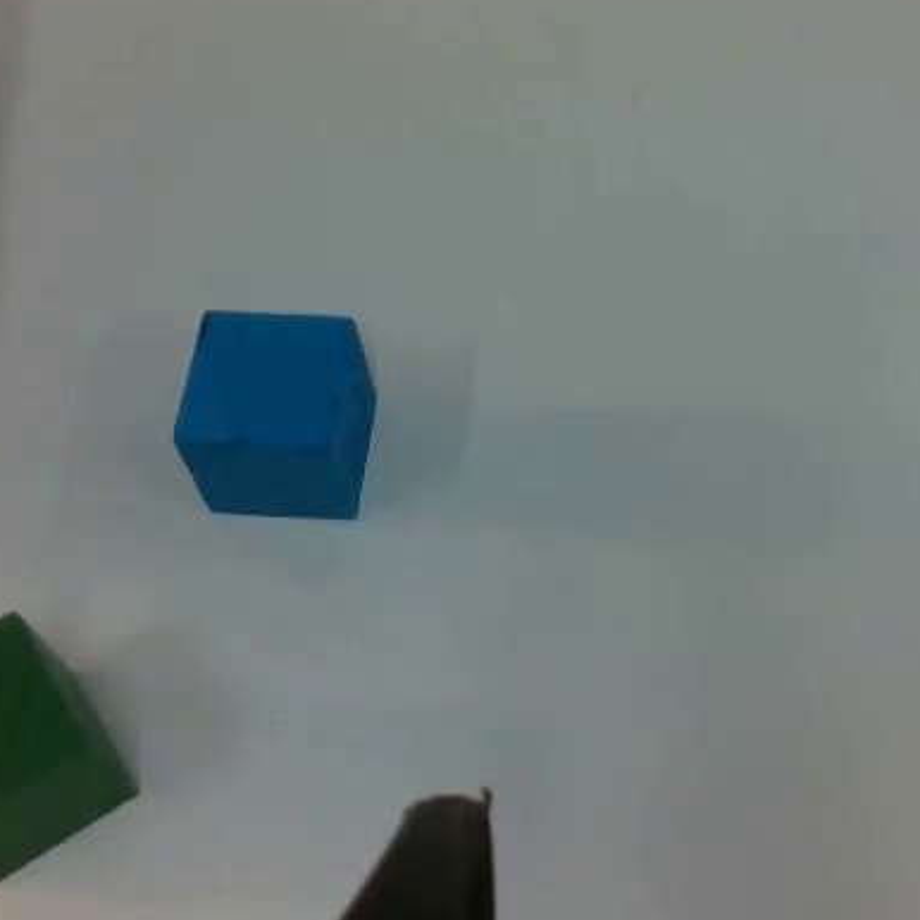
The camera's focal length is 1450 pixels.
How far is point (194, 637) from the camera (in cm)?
46.8
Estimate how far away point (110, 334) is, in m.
0.524
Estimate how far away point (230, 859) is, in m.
0.434
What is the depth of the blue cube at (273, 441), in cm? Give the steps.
Actual size ≈ 6.7 cm
Edges: (270, 516), (280, 316)
Apparent size = sqrt((280 - 270)^2 + (516 - 316)^2) = 200 px
Distance = focal length * actual size / apparent size = 1450 * 6.7 / 200 = 48.6 cm
